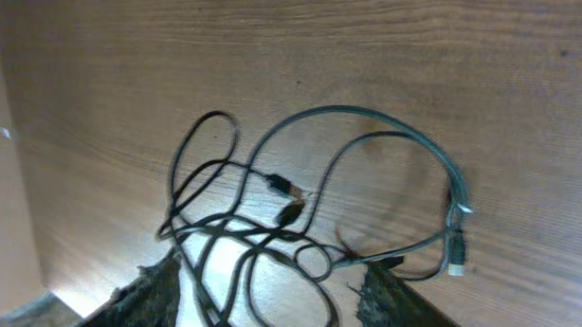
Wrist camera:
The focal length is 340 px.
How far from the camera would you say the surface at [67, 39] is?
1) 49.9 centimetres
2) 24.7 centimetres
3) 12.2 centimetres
1
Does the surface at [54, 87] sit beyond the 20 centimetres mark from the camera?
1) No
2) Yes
2
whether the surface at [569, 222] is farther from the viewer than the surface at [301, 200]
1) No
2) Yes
1
